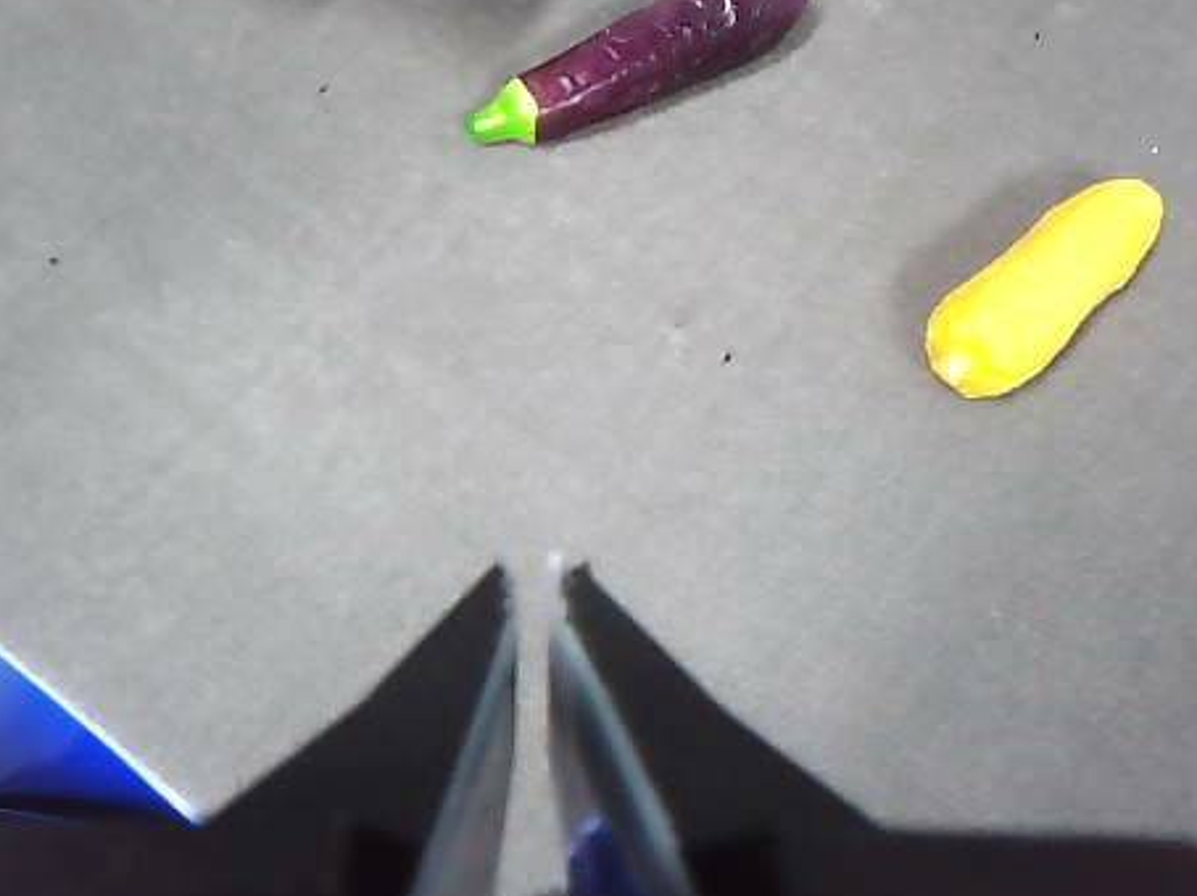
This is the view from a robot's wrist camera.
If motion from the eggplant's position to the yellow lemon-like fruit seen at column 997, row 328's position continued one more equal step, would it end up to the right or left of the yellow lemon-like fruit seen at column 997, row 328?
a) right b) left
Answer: a
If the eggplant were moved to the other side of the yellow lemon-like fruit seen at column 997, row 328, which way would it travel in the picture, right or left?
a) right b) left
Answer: a
